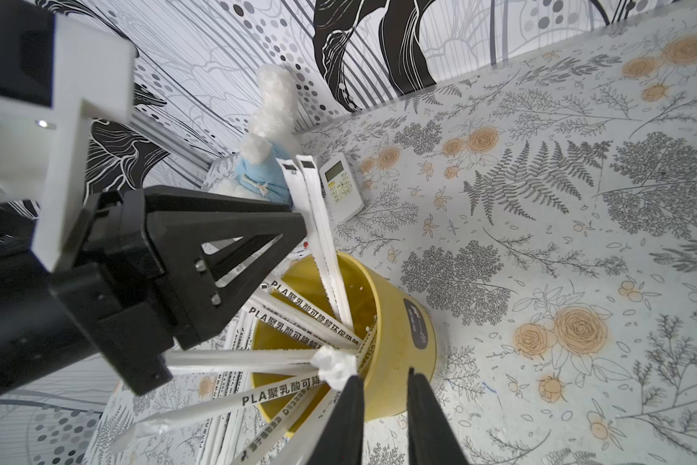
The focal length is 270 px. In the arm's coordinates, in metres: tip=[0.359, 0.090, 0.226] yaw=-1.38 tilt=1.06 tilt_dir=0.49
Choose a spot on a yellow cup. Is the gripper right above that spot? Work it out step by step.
Yellow cup: pixel (377, 300)
Spot straight below the gripper: (488, 398)
Gap right in the picture ≈ -0.038 m
Gap up in the picture ≈ 0.050 m
Picture right, in the arm's axes = (cos(yaw), sin(yaw)) = (cos(-1.38), sin(-1.38)) = (0.190, -0.982)
Picture up, in the arm's axes = (-sin(yaw), cos(yaw)) = (0.982, 0.190)
Move = gap right · picture right + gap up · picture up = -0.038 · (0.190, -0.982) + 0.050 · (0.982, 0.190) = (0.042, 0.047) m
Target = tip + move = (0.359, 0.090) + (0.042, 0.047) = (0.401, 0.137) m
Length of the move = √(0.042² + 0.047²) = 0.063 m
Lined up (within 0.02 m)? 0.063 ≥ 0.02, so no
